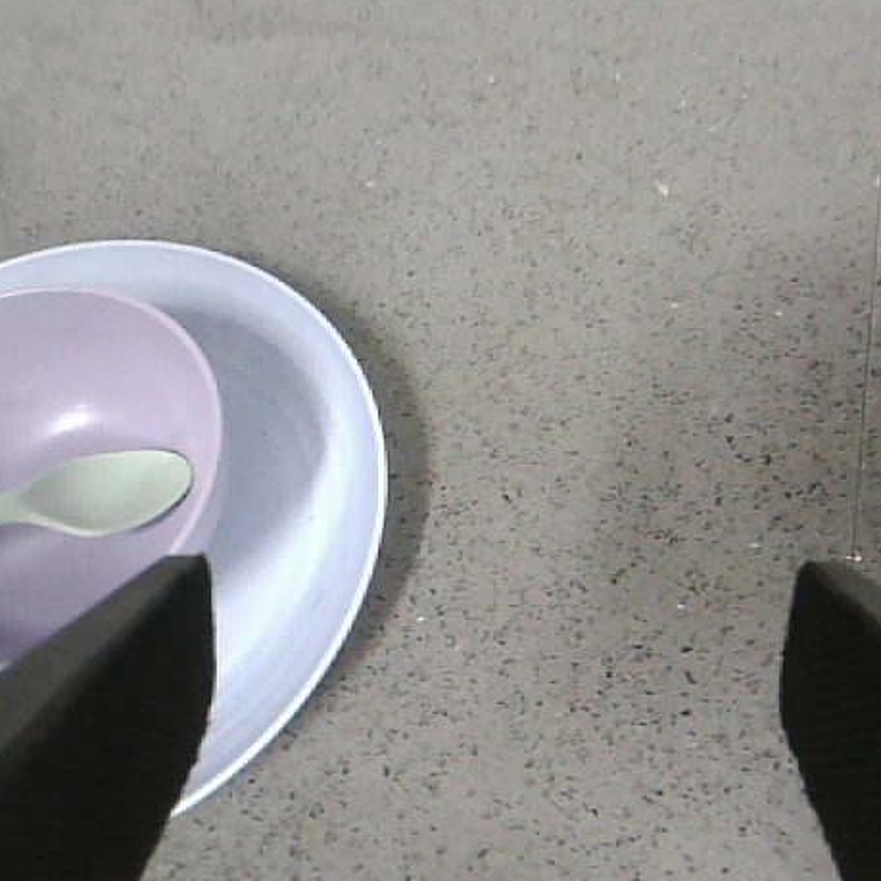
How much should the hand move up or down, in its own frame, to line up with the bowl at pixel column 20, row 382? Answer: The gripper should go 0.05 m down.
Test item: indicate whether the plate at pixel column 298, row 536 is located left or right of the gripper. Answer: Should be left.
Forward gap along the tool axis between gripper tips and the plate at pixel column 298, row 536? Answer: Still 0.19 m.
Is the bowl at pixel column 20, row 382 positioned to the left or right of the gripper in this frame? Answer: I'd say left.
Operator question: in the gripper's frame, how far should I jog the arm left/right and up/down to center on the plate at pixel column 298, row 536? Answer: Shift 0.07 m left and 0.10 m down.
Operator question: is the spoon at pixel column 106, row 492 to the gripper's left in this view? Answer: Yes.
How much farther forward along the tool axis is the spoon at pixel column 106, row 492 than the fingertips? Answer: That'd be 0.19 m.
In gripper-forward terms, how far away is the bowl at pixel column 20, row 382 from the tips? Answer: 0.22 m in the pointing direction.
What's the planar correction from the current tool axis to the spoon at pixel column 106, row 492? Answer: You'd move 0.14 m left and 0.08 m down.
